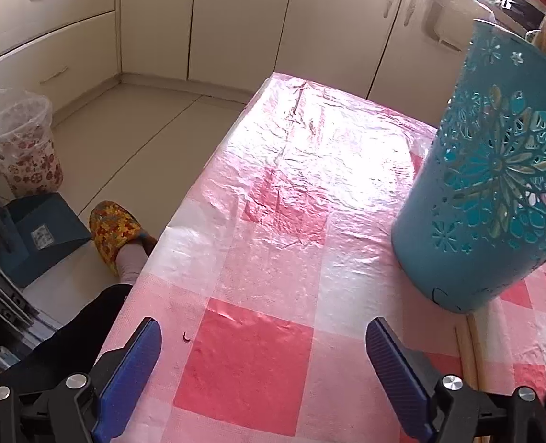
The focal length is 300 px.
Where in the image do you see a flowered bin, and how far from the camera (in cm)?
(24, 146), 52.8 cm

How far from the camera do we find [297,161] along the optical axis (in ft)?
0.766

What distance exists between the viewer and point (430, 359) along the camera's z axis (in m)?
0.140

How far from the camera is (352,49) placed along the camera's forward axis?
909mm

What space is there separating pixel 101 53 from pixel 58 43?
271 millimetres

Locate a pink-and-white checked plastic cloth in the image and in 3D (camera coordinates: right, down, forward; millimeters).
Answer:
[255, 376], at (-8, 69, 119)

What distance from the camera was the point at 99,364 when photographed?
75 mm

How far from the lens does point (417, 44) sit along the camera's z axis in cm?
81.3

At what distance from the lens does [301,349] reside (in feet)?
0.433

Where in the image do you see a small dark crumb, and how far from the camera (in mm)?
[186,338], 122 mm

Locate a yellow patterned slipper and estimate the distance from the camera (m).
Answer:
(115, 227), 0.535 m

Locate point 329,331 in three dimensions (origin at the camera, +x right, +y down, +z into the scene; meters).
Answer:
(0.029, 0.056, 0.142)

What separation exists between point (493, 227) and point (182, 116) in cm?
114.5

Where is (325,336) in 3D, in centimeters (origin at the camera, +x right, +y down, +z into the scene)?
(2.7, 5.8, 14.0)

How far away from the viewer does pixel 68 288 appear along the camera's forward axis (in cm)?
53.5

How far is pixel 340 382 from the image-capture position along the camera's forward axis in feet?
0.406

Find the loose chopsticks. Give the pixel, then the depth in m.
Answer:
(470, 361), 0.142 m

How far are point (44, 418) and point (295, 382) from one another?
0.343 ft

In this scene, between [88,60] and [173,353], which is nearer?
[173,353]

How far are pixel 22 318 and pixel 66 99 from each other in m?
0.913

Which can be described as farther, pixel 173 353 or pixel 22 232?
pixel 22 232

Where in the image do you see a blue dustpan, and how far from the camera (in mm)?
(44, 233), 592 mm

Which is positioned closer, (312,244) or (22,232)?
(312,244)
